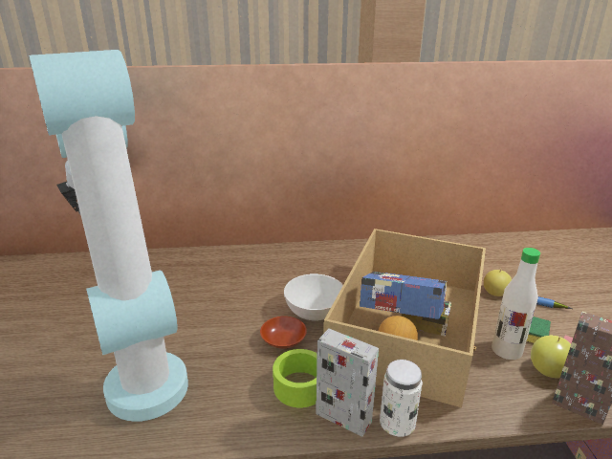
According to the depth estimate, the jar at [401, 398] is 0.784 metres from the camera.
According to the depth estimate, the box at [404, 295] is 0.980 metres from the camera.
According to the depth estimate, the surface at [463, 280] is 1.193 metres from the camera.
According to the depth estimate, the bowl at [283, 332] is 1.057 metres from the camera.
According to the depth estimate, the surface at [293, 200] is 1.345 metres from the camera.
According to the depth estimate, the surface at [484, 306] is 1.147 metres from the camera.
